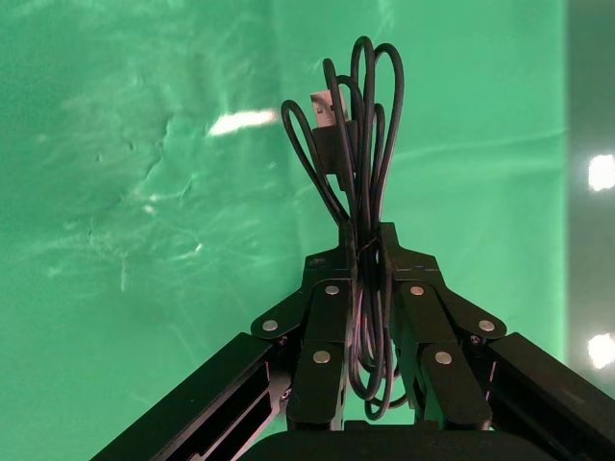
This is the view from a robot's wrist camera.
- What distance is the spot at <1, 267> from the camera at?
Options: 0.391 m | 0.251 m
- 0.251 m
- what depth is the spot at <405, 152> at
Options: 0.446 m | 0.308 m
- 0.308 m
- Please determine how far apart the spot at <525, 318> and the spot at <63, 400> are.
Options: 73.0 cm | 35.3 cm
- 35.3 cm
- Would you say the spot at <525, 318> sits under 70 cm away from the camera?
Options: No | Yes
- Yes
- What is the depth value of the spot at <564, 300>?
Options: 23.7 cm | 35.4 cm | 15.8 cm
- 35.4 cm
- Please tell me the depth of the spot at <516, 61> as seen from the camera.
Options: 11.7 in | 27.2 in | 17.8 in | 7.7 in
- 11.7 in
